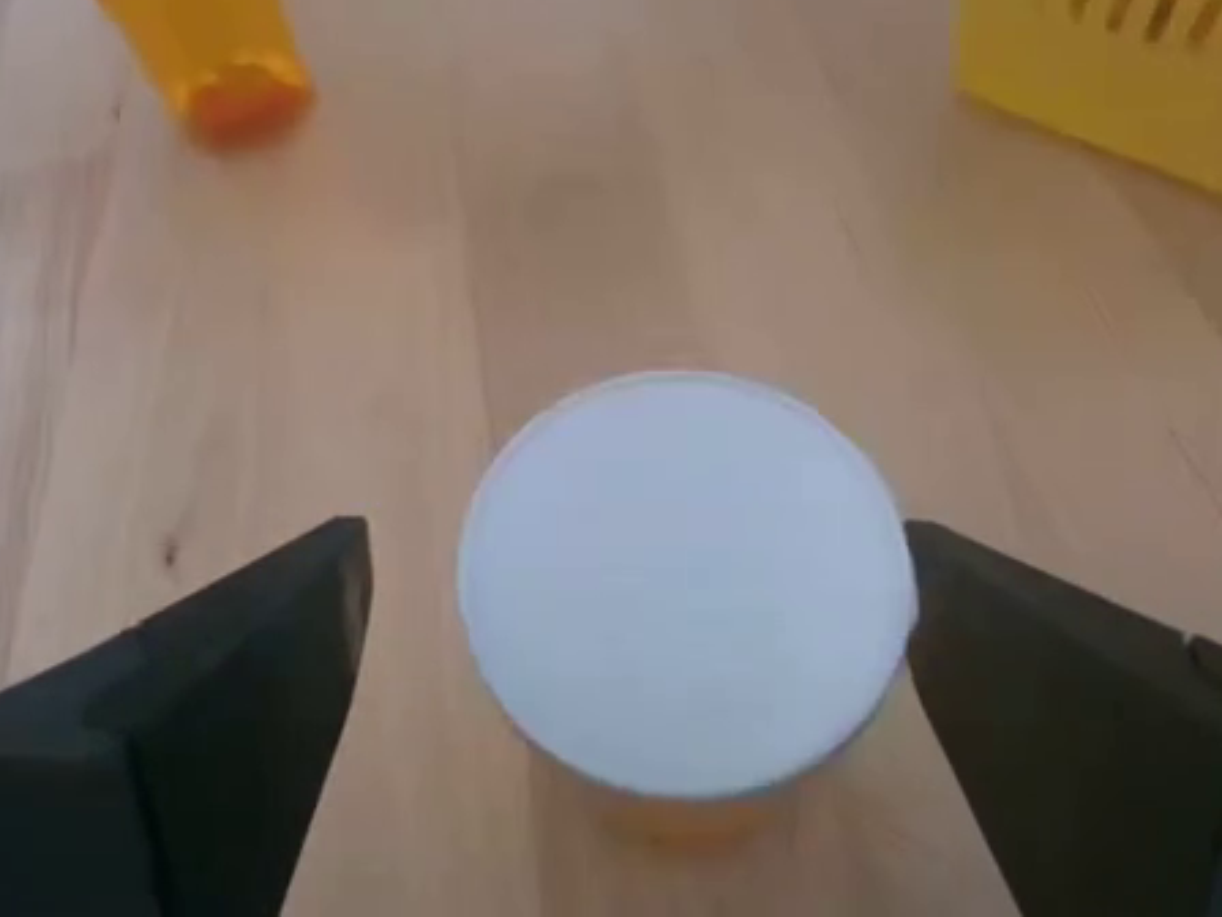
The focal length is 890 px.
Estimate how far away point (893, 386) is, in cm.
17.4
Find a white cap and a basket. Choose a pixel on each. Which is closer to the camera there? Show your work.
White cap: at (686, 571), depth ≈ 9.2 cm
Basket: at (1220, 53), depth ≈ 15.7 cm
Compare the depths: 9.2 < 15.7
Answer: white cap
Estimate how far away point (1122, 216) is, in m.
0.187
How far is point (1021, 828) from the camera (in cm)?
8.3
